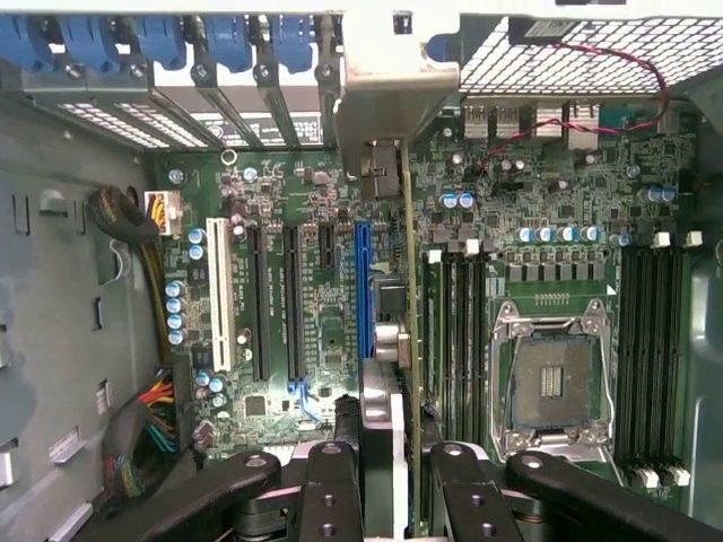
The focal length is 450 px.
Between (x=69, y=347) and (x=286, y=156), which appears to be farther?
(x=286, y=156)

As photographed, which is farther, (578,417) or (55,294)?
(578,417)

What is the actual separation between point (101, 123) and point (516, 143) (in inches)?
8.35

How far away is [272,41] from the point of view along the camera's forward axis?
134 mm

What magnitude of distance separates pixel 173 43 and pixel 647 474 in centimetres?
33.0

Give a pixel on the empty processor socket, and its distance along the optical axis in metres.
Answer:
[554,385], 0.275 metres

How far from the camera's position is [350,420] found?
0.135m

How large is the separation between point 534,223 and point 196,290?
0.204 metres

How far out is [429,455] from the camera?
106mm

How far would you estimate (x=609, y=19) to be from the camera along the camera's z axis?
113 mm

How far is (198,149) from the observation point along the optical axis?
0.802ft

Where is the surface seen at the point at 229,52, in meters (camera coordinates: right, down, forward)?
(-0.040, -0.068, 0.134)

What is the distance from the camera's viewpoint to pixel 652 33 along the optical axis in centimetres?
15.4

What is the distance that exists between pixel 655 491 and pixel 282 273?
0.918ft

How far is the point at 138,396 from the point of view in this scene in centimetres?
21.5

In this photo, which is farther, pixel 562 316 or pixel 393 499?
pixel 562 316

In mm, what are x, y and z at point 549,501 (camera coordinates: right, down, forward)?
(40, 47, 92)

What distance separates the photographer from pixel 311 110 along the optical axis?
0.589 ft

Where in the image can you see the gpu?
[395, 328]
